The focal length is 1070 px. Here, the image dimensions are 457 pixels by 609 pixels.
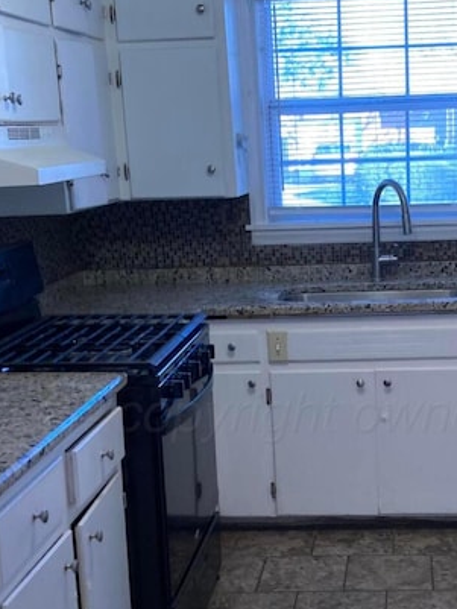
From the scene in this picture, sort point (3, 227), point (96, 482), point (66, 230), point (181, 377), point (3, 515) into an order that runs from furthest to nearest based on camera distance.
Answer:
point (66, 230), point (3, 227), point (181, 377), point (96, 482), point (3, 515)

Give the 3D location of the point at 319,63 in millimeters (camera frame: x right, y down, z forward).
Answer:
(384, -999, 4555)

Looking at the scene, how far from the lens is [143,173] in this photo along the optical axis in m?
4.34

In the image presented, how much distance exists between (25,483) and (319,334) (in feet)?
6.45

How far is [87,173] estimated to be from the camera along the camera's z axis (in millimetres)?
3291

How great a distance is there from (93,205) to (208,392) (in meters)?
0.76

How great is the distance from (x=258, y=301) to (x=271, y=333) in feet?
0.51

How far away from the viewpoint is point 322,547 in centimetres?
397

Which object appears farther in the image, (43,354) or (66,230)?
(66,230)

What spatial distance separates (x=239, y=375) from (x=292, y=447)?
344 mm

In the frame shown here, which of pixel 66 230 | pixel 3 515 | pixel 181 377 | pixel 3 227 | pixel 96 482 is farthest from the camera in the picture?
pixel 66 230

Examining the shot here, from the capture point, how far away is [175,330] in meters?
3.45

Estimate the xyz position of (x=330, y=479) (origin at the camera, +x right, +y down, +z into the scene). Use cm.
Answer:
(39, 67, 407)

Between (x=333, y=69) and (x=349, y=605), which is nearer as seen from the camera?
(x=349, y=605)

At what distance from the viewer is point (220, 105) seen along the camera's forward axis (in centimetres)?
425

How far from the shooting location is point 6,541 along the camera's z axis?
81.1 inches

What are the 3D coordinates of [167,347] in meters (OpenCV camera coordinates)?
(-0.18, 0.13, 3.17)

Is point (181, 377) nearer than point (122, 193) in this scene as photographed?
Yes

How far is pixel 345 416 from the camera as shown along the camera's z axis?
158 inches

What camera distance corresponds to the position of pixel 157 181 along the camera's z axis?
4336 millimetres

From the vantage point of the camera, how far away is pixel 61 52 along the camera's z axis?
3.73 m

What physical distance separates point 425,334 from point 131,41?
1.60 m

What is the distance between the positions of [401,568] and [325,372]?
30.8 inches
